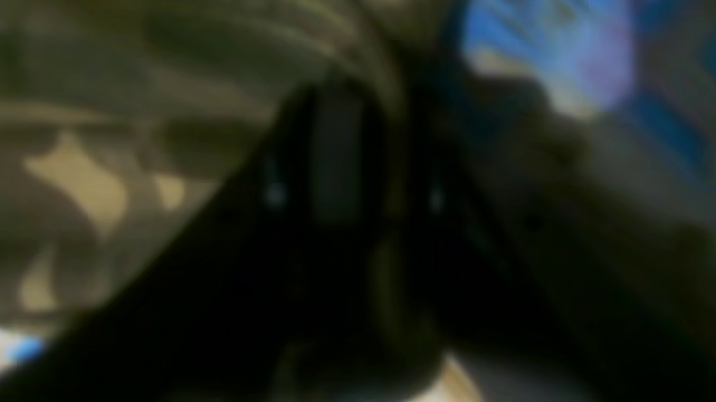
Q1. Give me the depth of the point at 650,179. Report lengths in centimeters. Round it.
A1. 13

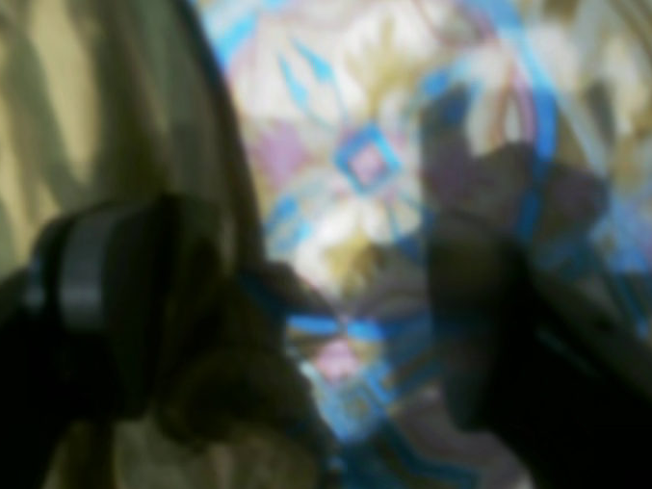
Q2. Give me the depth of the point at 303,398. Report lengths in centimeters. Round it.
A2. 14

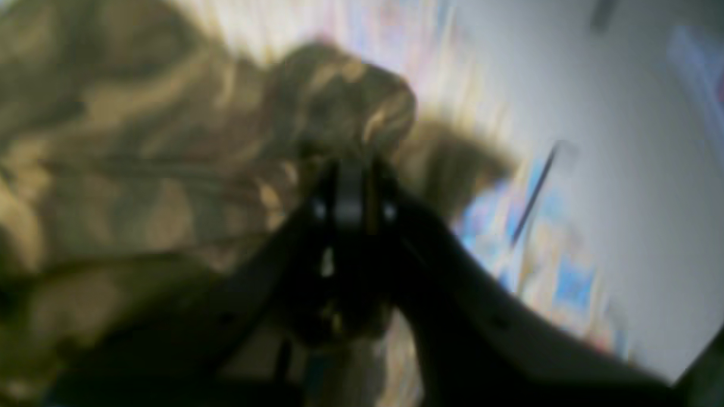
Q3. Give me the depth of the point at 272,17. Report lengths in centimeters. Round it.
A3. 22

